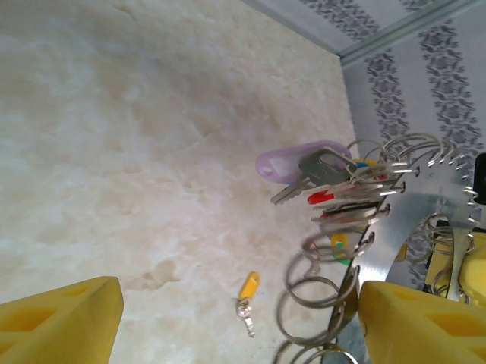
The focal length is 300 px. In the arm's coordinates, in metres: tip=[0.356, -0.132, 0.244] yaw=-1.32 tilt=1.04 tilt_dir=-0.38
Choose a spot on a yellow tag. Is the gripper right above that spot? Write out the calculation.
Yellow tag: pixel (248, 290)
Going straight down, the gripper lands at: (46, 284)
Error right in the image ≈ 0.242 m
Error up in the image ≈ -0.006 m
Image right, in the arm's axes = (cos(yaw), sin(yaw)) = (cos(-1.32), sin(-1.32)) = (0.248, -0.969)
Image up, in the arm's axes = (-sin(yaw), cos(yaw)) = (0.969, 0.248)
Move = error right × image right + error up × image up = 0.242 × (0.248, -0.969) + (-0.006) × (0.969, 0.248) = (0.054, -0.236) m
New position = tip + move = (0.356, -0.132) + (0.054, -0.236) = (0.410, -0.368) m
Distance to move = √(0.054² + (-0.236)²) = 0.242 m
Lined up (within 0.02 m)? 0.242 ≥ 0.02, so no
